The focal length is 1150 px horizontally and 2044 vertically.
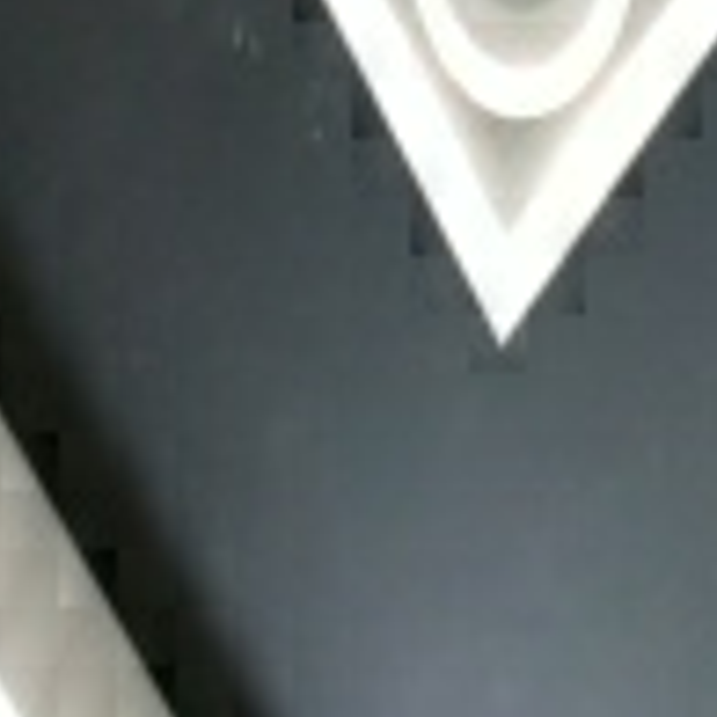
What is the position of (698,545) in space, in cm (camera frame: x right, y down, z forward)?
(5.9, 1.9, 19.8)

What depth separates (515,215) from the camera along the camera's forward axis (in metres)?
0.158

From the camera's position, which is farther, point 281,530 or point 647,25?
point 281,530

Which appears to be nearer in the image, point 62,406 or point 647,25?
point 647,25

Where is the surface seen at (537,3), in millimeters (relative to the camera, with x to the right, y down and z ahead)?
(28, -32, 181)

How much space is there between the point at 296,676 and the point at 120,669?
0.030 meters

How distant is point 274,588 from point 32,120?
0.059 meters

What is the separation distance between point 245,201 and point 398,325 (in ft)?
0.091

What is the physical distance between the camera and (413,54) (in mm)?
154

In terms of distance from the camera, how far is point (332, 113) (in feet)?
0.624

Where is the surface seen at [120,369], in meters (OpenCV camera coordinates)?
(-0.039, 0.001, 0.202)

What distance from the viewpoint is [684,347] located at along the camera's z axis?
0.191 metres

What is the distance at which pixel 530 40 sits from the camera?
0.162 m

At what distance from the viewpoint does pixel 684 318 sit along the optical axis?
0.190 metres

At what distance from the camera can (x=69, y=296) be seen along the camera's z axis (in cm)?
20.1

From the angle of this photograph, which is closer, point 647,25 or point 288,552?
point 647,25

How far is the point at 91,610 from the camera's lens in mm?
200

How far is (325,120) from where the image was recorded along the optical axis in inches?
7.50

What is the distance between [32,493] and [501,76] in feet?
0.294

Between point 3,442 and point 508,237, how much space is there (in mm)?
88

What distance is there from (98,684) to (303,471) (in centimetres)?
3.7
